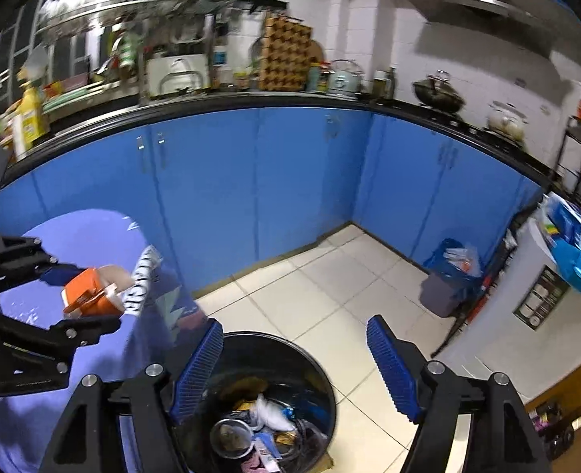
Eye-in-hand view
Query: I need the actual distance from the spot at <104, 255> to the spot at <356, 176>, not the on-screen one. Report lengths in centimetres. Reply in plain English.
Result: Straight-line distance, the spot at <104, 255> to the spot at <356, 176>: 126.3 centimetres.
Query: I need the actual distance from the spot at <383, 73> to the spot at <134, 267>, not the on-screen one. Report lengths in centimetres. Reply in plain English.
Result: Straight-line distance, the spot at <383, 73> to the spot at <134, 267>: 165.9 centimetres.
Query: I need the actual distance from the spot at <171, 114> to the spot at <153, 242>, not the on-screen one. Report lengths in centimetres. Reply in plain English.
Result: Straight-line distance, the spot at <171, 114> to the spot at <153, 242>: 41.1 centimetres.
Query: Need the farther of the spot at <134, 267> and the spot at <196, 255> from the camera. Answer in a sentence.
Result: Comparing the spot at <134, 267> with the spot at <196, 255>, the object at greater depth is the spot at <196, 255>.
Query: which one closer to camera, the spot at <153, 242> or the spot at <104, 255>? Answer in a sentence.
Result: Of the spot at <153, 242> and the spot at <104, 255>, the shallower in depth is the spot at <104, 255>.
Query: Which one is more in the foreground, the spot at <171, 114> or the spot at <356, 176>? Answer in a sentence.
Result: Out of the spot at <171, 114> and the spot at <356, 176>, closest to the camera is the spot at <171, 114>.
